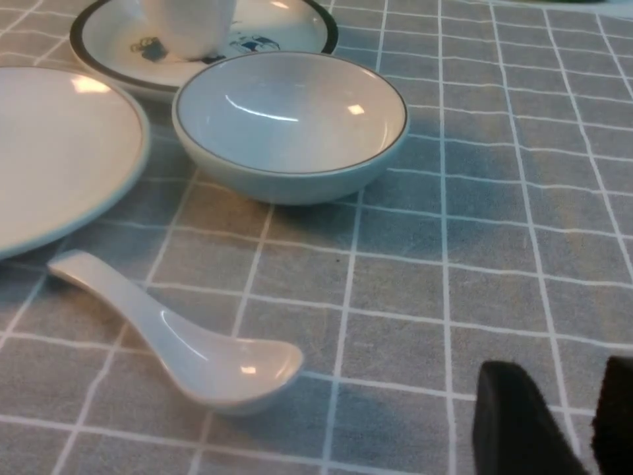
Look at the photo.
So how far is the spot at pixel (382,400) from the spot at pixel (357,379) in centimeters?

1.5 cm.

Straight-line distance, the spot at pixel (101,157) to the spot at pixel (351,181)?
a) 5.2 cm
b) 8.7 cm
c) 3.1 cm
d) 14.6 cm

d) 14.6 cm

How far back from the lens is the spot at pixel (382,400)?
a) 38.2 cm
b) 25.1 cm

b) 25.1 cm

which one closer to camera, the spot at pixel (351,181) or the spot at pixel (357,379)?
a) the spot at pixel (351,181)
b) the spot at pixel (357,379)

b) the spot at pixel (357,379)

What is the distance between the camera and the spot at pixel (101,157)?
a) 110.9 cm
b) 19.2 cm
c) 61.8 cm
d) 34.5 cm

d) 34.5 cm

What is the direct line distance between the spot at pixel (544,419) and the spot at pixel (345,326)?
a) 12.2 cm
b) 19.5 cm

b) 19.5 cm

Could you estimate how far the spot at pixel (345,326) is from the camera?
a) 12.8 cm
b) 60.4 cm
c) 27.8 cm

c) 27.8 cm

